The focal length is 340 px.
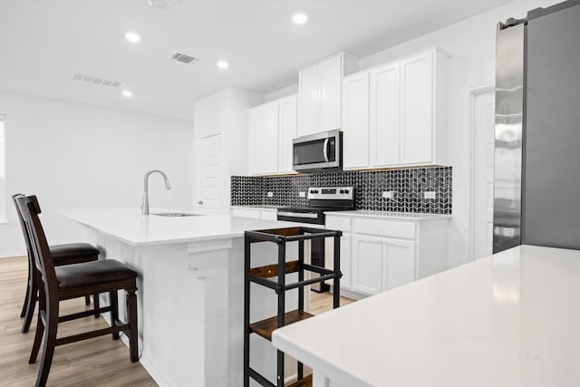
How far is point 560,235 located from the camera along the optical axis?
0.88 meters

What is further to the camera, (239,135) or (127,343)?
(239,135)

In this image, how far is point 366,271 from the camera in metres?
3.29

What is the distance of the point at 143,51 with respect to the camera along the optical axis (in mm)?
3756

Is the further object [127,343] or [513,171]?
[127,343]

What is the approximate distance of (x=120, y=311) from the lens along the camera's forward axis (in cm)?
259

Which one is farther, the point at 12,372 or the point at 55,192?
the point at 55,192

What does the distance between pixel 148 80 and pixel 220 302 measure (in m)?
4.16

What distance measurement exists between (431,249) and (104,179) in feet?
18.8

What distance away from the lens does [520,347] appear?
1.17ft

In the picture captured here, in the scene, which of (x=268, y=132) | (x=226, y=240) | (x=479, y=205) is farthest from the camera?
(x=268, y=132)

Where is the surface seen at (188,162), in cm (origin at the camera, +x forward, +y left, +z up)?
(748, 221, 67)

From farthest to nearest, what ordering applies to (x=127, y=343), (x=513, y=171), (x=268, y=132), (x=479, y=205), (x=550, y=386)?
(x=268, y=132), (x=479, y=205), (x=127, y=343), (x=513, y=171), (x=550, y=386)

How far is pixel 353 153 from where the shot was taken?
3.73m

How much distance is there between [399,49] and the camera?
3627 mm

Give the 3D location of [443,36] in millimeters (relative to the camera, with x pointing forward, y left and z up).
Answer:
(3289, -1477, 1507)

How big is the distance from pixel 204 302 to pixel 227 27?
2712 millimetres

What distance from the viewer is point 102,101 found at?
583 centimetres

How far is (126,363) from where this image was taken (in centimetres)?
211

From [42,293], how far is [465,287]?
2.53 metres

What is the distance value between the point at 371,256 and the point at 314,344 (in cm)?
301

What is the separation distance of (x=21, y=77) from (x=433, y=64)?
518 cm

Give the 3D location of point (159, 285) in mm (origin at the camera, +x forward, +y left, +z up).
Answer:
(1940, 743, -524)
